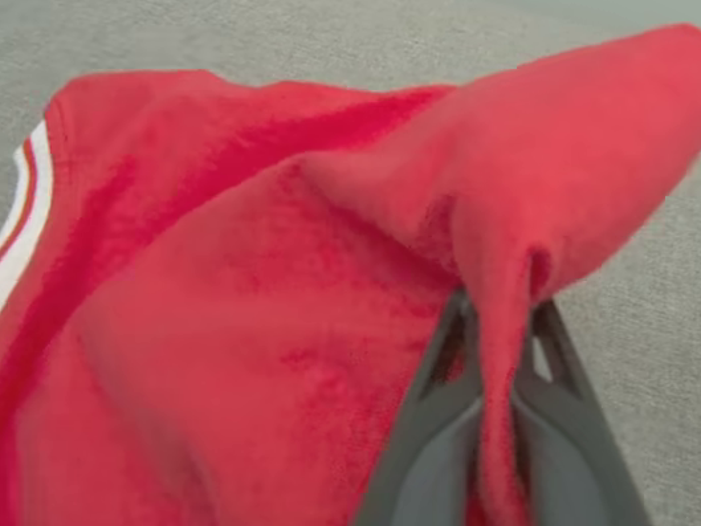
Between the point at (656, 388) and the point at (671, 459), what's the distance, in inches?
around 1.0 inches

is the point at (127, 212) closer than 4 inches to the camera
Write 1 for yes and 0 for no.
0

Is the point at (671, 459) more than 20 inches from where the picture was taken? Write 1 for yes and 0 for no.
0

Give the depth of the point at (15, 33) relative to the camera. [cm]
around 32.4 centimeters

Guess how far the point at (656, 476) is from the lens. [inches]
around 7.9 inches

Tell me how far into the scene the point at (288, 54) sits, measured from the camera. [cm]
around 32.5 centimeters

